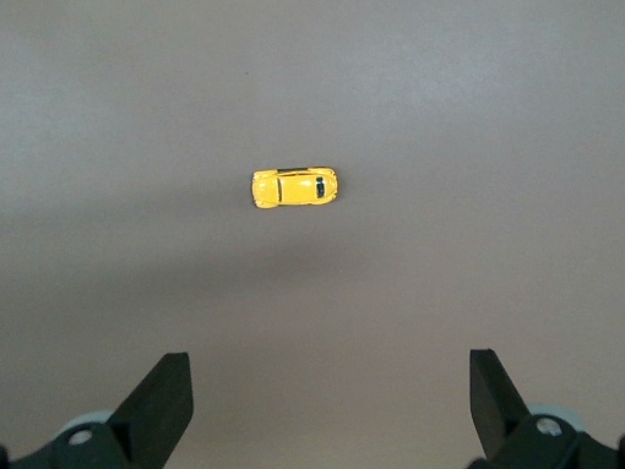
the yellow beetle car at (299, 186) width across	0.043 m
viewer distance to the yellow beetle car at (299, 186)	0.565 m
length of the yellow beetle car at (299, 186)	0.103 m
